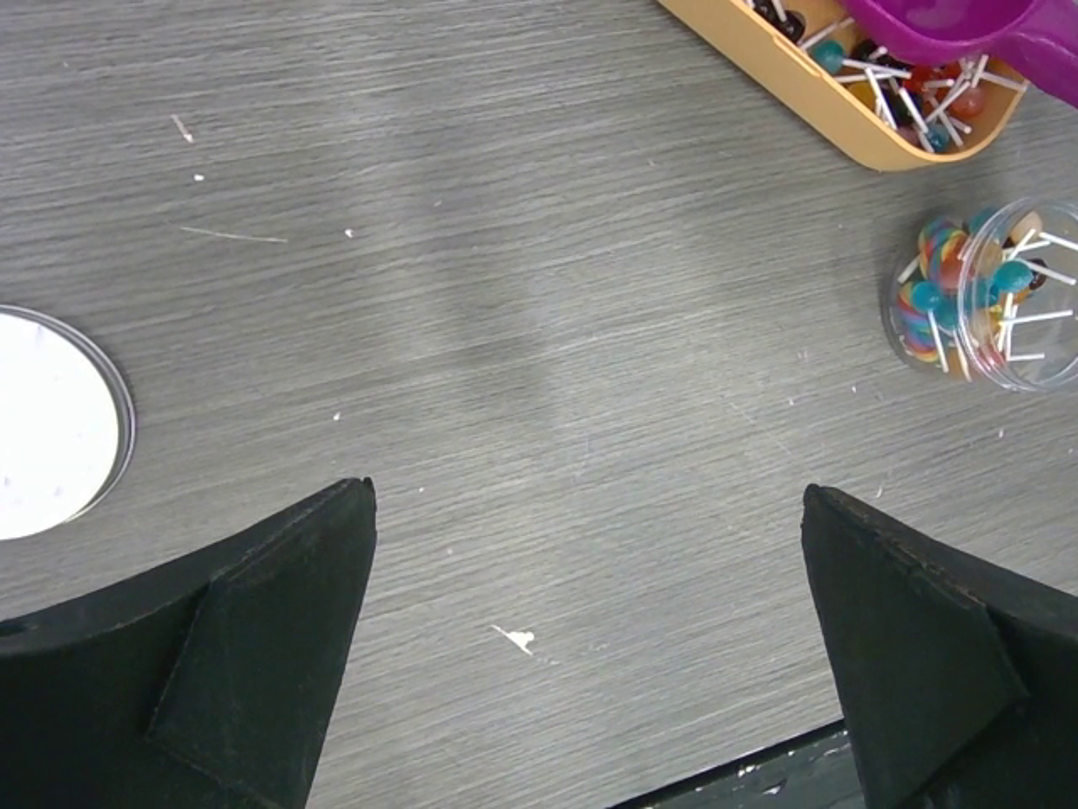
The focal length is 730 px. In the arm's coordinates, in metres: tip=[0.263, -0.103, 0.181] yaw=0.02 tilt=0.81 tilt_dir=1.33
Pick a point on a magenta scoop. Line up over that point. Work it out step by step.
Magenta scoop: pixel (1043, 34)
Spot straight below the gripper: (487, 414)
Offset right in the image ≈ 0.196 m
Offset up in the image ≈ 0.145 m
Image right, in the arm's axes = (cos(yaw), sin(yaw)) = (cos(0.02), sin(0.02)) = (1.000, 0.020)
Image up, in the arm's axes = (-sin(yaw), cos(yaw)) = (-0.020, 1.000)
Move = offset right × image right + offset up × image up = 0.196 × (1.000, 0.020) + 0.145 × (-0.020, 1.000) = (0.193, 0.149) m
Target = tip + move = (0.263, -0.103) + (0.193, 0.149) = (0.456, 0.046) m
Length of the move = √(0.193² + 0.149²) = 0.244 m
Lined up before moving (within 0.02 m)? 0.244 ≥ 0.02, so no
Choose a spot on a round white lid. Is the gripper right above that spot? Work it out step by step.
Round white lid: pixel (2, 412)
Spot straight below the gripper: (487, 414)
Offset right in the image ≈ -0.172 m
Offset up in the image ≈ 0.005 m
Image right, in the arm's axes = (cos(yaw), sin(yaw)) = (cos(0.02), sin(0.02)) = (1.000, 0.020)
Image up, in the arm's axes = (-sin(yaw), cos(yaw)) = (-0.020, 1.000)
Move = offset right × image right + offset up × image up = -0.172 × (1.000, 0.020) + 0.005 × (-0.020, 1.000) = (-0.172, 0.002) m
Target = tip + move = (0.263, -0.103) + (-0.172, 0.002) = (0.091, -0.101) m
Length of the move = √((-0.172)² + 0.002²) = 0.172 m
Lined up (within 0.02 m)? 0.172 ≥ 0.02, so no
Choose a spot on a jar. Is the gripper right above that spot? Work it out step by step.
Jar: pixel (1008, 295)
Spot straight below the gripper: (487, 414)
Offset right in the image ≈ 0.224 m
Offset up in the image ≈ 0.053 m
Image right, in the arm's axes = (cos(yaw), sin(yaw)) = (cos(0.02), sin(0.02)) = (1.000, 0.020)
Image up, in the arm's axes = (-sin(yaw), cos(yaw)) = (-0.020, 1.000)
Move = offset right × image right + offset up × image up = 0.224 × (1.000, 0.020) + 0.053 × (-0.020, 1.000) = (0.223, 0.057) m
Target = tip + move = (0.263, -0.103) + (0.223, 0.057) = (0.486, -0.046) m
Length of the move = √(0.223² + 0.057²) = 0.230 m
Lined up (within 0.02 m)? 0.230 ≥ 0.02, so no
